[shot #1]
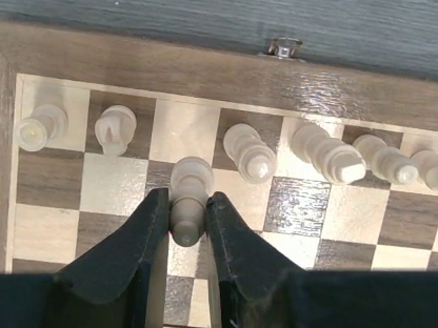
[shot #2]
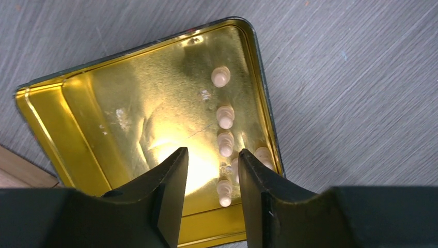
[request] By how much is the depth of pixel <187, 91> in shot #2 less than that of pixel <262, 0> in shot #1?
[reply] 3.1 cm.
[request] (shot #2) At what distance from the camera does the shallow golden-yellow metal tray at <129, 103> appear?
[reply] 20.1 cm.
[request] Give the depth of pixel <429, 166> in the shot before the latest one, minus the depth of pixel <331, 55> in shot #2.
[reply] 3.0 cm.
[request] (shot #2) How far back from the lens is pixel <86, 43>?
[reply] 18.8 cm.
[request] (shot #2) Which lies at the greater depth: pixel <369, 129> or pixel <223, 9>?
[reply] Pixel <369, 129>.
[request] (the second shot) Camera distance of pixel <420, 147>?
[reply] 21.4 cm.
